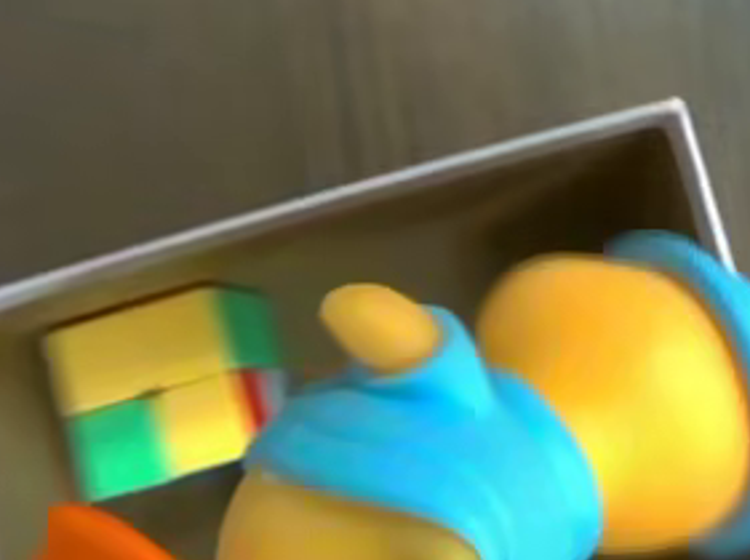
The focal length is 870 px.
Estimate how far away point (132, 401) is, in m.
0.242
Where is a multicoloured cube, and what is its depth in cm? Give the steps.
Location: (164, 366)
Edge pixels: (66, 417), (279, 356)
Size in the image = sqrt((279 - 66)^2 + (417 - 356)^2) = 222 px
Physical size: about 6.2 cm
Distance from the camera = focal length * physical size / size in the image = 870 * 6.2 / 222 = 24.3 cm
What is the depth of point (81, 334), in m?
0.243
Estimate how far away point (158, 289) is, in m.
0.233
